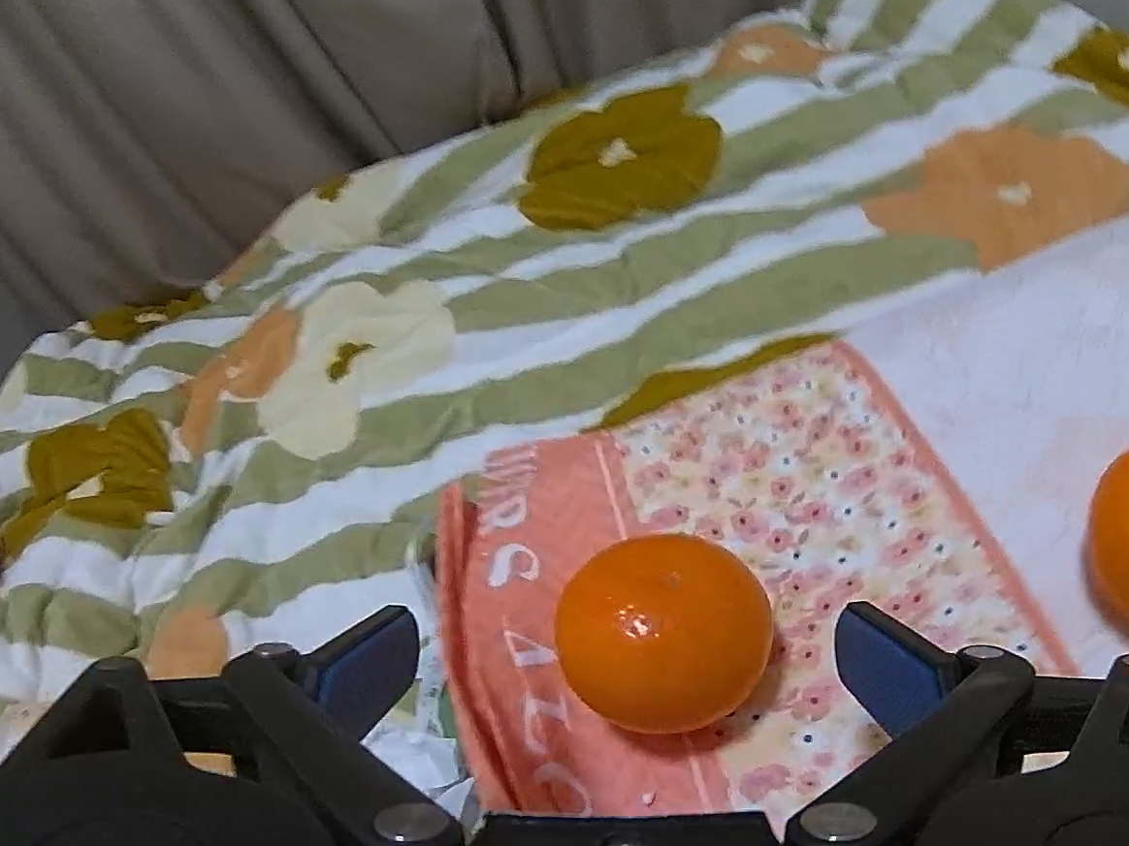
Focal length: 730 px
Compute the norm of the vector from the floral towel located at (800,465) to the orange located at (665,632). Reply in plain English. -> Roughly 10.1 centimetres.
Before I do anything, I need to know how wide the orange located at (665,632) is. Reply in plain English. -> 6.3 centimetres wide.
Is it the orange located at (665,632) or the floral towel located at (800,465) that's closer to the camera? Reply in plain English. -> The orange is closer to the camera.
